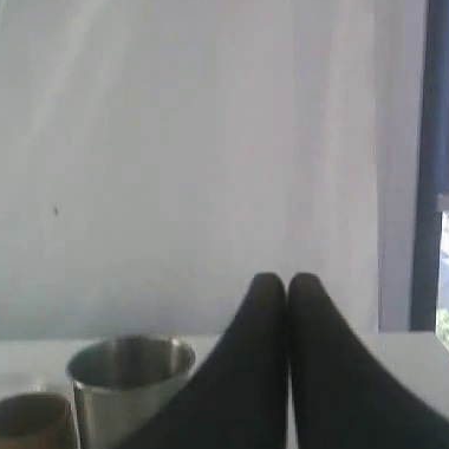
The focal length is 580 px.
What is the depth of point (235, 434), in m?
0.064
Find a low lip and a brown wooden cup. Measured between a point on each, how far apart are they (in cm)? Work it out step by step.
Low lip: pixel (180, 343), depth ≈ 43.8 cm
Brown wooden cup: pixel (21, 435), depth ≈ 40.4 cm
Gap in the image plane ≈ 11.6 cm
Depth gap = 43.8 - 40.4 = 3.4 cm
Straight-line distance = sqrt(gap in the image plane^2 + depth gap^2) = sqrt(11.6^2 + 3.4^2) = 12.1 cm
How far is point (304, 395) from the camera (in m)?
0.088
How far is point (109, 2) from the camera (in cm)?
74.2
